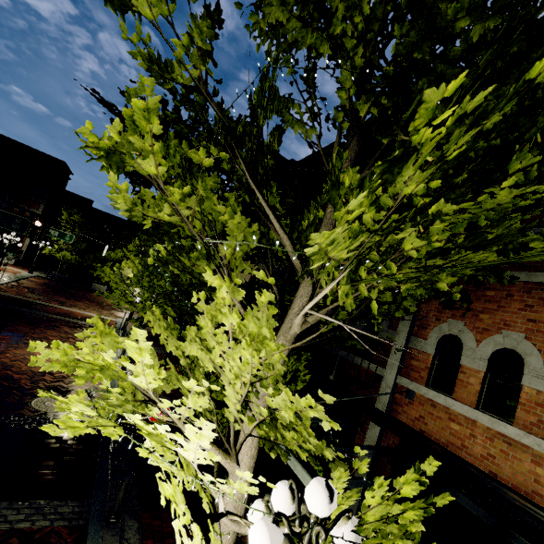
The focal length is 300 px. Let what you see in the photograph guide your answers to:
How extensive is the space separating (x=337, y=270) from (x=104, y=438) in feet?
28.4

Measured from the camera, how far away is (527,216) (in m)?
2.11

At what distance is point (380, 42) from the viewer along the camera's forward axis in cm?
350

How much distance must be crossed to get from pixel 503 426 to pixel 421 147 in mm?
5465

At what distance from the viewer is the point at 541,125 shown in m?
1.80

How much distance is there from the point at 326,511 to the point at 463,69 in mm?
3488

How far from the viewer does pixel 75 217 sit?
1221 inches

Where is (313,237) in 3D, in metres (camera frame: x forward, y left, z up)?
(1.23, -0.17, 0.14)

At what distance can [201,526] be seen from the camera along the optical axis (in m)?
2.07

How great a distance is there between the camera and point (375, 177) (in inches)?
41.1

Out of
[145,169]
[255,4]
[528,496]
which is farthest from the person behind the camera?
[528,496]

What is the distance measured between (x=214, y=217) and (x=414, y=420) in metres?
5.51

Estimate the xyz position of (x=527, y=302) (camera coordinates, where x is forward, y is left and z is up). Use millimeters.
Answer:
(4841, -4310, -516)

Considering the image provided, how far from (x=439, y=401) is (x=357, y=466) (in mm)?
3549

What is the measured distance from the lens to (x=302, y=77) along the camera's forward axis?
3352mm

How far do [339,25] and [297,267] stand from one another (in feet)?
8.19

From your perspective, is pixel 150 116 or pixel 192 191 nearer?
pixel 150 116

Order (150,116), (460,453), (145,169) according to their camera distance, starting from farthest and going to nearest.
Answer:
(460,453), (145,169), (150,116)

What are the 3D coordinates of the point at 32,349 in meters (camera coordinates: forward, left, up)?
(2.91, 2.31, -0.75)

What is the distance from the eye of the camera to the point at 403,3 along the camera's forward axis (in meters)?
2.34

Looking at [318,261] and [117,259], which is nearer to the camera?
[318,261]

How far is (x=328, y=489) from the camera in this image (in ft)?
7.09

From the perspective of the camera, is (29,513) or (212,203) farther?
(29,513)
